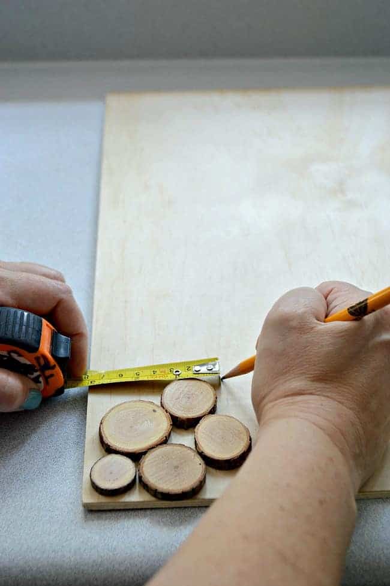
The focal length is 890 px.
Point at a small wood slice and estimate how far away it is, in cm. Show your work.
Pixel: (134, 428)
Endpoints: (99, 436), (170, 419)
Size in pixels = √((170 − 99)² + (436 − 419)²) = 73 px
Physical size ≈ 4.1 cm
Distance = focal length × physical size / size in pixels = 890 × 4.1 / 73 = 50.0 cm
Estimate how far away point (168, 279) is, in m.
0.61
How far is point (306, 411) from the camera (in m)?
0.45
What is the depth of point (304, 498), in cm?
40.8
